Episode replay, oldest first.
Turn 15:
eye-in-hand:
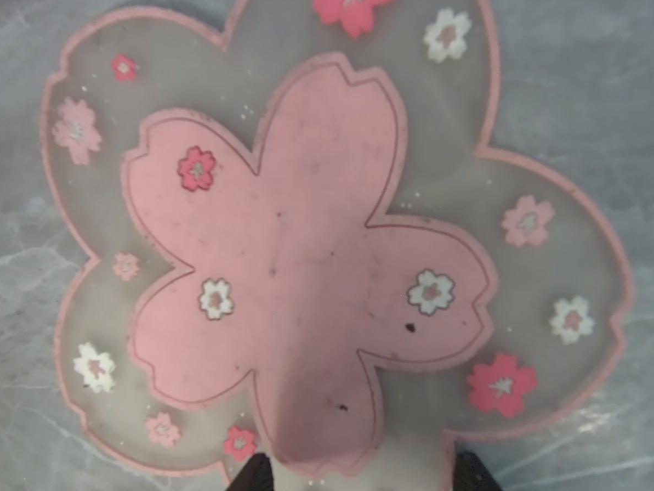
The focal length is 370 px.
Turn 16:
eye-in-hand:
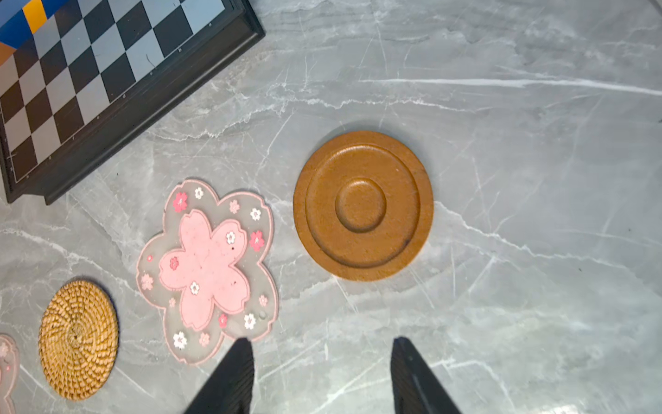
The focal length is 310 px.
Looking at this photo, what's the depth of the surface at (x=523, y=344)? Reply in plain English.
Along the camera's viewing axis, the surface at (x=523, y=344) is 8.7 inches out.
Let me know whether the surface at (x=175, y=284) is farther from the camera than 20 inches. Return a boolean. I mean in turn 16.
False
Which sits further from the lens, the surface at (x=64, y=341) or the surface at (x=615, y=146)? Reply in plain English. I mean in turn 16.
For the surface at (x=615, y=146) versus the surface at (x=64, y=341), the deeper object is the surface at (x=64, y=341).
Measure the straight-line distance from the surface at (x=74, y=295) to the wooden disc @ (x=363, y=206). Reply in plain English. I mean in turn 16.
distance from the surface at (x=74, y=295) to the wooden disc @ (x=363, y=206) is roughly 12.5 inches
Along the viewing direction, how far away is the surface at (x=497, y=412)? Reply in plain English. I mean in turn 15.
The z-distance from the camera to the surface at (x=497, y=412) is 3.4 inches.
